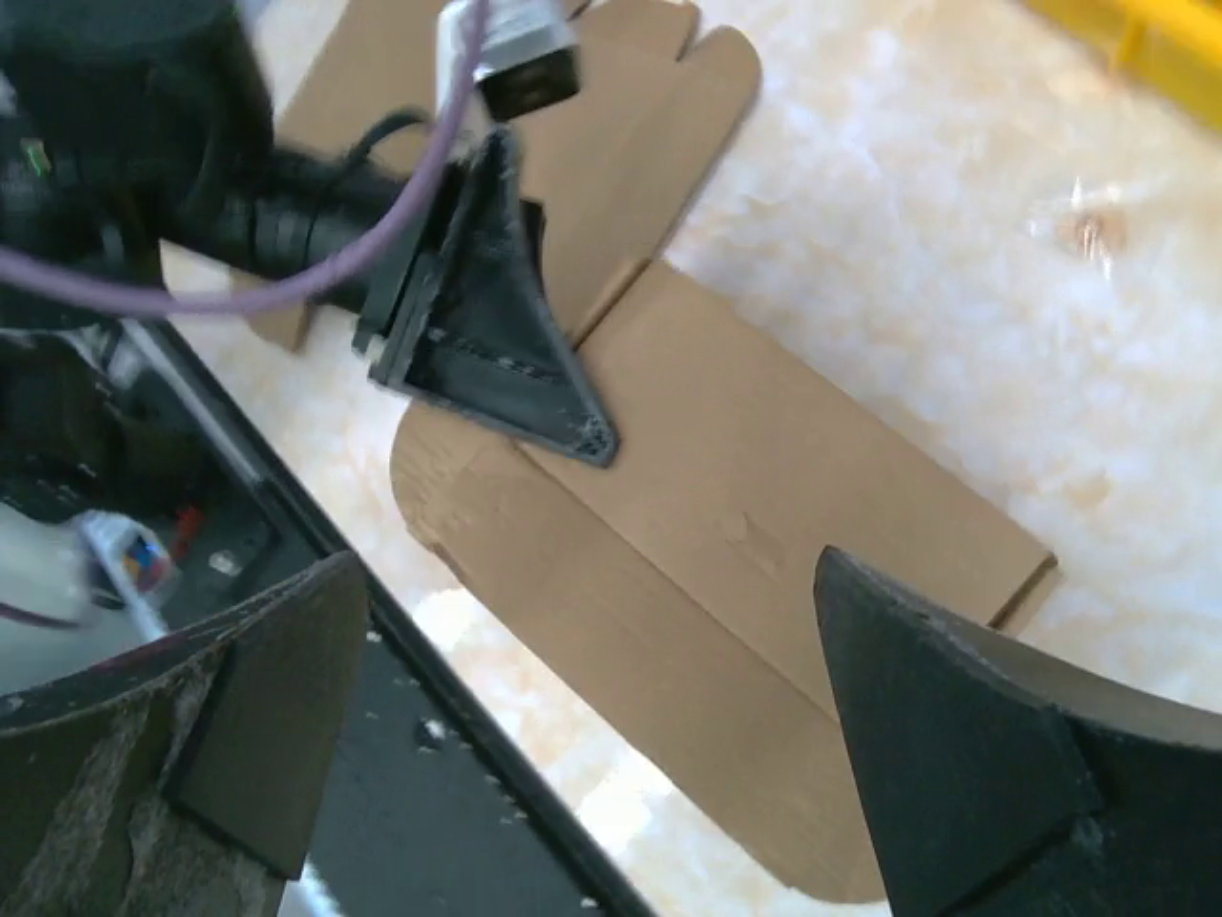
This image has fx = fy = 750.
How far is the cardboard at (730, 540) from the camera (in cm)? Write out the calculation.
Real size ~ 13.7 cm
Endpoints: (600, 711), (843, 394)
Size in the image = sqrt((843 - 600)**2 + (711 - 394)**2) = 399 px
Distance = focal length * real size / size in the image = 750 * 13.7 / 399 = 25.8 cm
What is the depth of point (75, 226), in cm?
25.3
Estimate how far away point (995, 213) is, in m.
0.365
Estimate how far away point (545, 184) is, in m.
0.454
